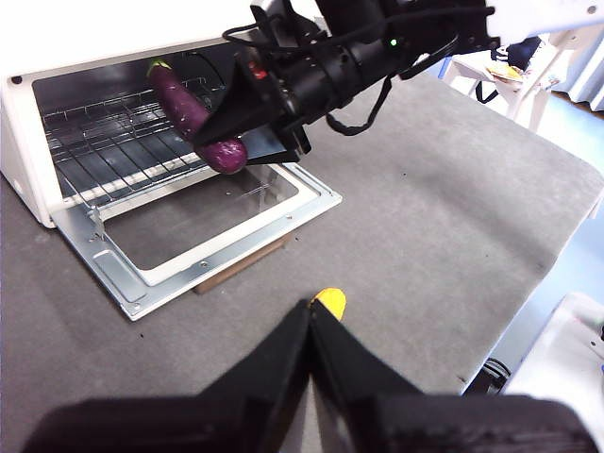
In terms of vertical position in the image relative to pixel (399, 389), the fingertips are further up.
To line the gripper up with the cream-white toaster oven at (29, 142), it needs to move 10 inches to the left.
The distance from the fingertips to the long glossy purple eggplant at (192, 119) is 14 inches.
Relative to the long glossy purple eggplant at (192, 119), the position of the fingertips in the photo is lower.
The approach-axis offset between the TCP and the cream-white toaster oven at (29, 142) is 11 inches.
